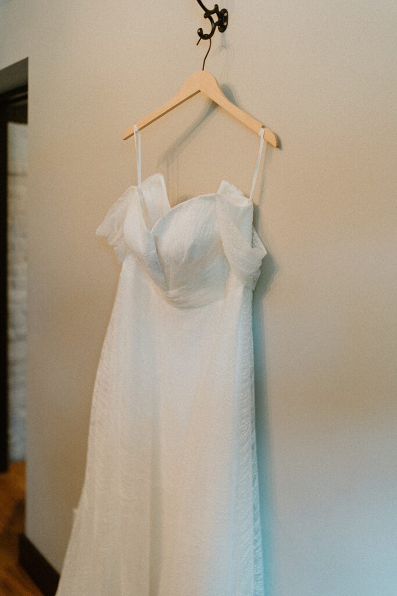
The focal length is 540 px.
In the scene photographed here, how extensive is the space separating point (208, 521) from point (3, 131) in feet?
7.82

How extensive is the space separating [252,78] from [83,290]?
0.92 metres

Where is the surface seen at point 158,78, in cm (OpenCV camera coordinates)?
(-11, -58, 143)

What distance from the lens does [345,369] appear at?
1.04m

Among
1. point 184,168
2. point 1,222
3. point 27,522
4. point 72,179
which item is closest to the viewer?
point 184,168

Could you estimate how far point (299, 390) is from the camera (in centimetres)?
112

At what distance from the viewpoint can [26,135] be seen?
9.95 feet

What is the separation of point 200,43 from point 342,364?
84 cm

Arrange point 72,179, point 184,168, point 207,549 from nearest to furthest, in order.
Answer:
point 207,549
point 184,168
point 72,179

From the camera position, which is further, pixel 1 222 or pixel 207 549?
pixel 1 222

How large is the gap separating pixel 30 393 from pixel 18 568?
0.74 metres

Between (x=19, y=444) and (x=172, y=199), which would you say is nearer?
(x=172, y=199)

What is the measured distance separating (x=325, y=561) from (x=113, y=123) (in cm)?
129

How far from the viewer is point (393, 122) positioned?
3.07ft

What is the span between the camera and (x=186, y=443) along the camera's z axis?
3.97 feet

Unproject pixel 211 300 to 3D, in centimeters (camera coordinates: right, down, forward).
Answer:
(3, 1, 123)

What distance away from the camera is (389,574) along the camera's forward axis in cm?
98

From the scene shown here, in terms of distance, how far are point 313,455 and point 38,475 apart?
1377 millimetres

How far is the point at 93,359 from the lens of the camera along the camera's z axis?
1.77m

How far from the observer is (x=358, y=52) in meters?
0.98

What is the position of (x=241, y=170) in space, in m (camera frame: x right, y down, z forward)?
(0.10, -0.29, 1.22)

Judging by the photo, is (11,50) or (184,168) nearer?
(184,168)

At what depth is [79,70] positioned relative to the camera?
5.72ft
